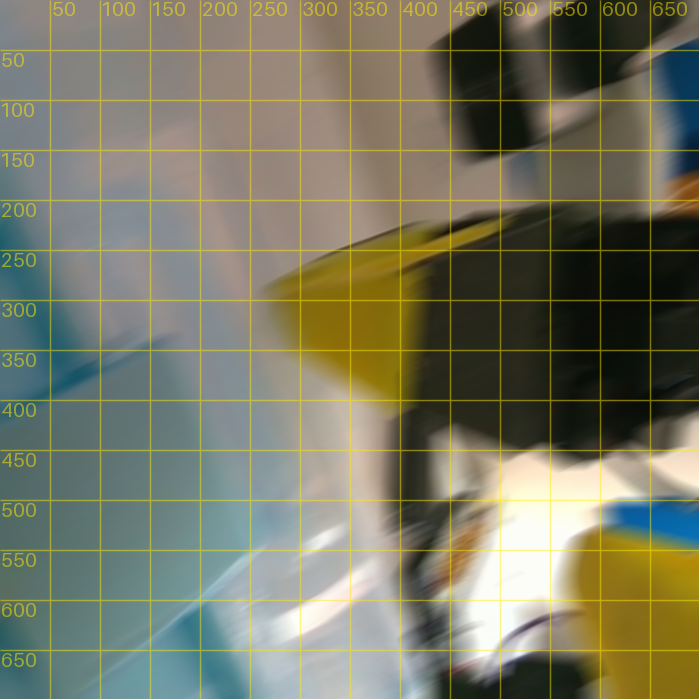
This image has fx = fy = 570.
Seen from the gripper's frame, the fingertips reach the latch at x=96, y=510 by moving 0.031 meters left, 0.005 meters up and 0.007 meters forward.
